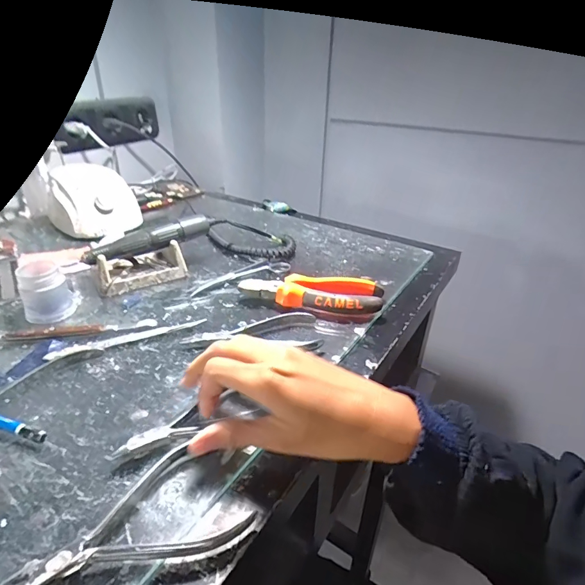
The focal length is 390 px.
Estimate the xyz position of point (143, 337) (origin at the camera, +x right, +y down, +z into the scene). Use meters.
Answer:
(-0.140, 0.042, 0.368)

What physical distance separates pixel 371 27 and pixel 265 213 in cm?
31.8

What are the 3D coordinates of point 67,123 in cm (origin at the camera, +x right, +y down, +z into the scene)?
(-38.3, -28.8, 66.9)

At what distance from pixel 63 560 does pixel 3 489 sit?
75 millimetres

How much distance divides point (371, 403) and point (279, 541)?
188 millimetres

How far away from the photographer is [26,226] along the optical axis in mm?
641

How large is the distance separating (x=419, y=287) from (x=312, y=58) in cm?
59.4

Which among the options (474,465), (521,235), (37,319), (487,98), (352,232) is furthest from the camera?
(521,235)

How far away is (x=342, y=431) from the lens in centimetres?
23.4

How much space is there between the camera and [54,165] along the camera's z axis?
0.605 metres

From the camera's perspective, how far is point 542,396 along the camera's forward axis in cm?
78.2

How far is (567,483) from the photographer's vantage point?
0.985ft

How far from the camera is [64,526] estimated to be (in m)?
0.221

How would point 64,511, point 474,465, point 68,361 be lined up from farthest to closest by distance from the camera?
point 68,361 > point 474,465 > point 64,511

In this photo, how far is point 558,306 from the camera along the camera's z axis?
72.5 cm

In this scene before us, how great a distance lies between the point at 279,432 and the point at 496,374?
75.4 cm

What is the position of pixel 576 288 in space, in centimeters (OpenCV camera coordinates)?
(51.1, -0.8, 70.7)

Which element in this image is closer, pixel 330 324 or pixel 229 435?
pixel 229 435

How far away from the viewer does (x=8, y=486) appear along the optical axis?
0.786 feet

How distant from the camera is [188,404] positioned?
30.0 centimetres

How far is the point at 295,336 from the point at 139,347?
145 mm

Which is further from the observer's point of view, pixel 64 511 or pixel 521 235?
pixel 521 235
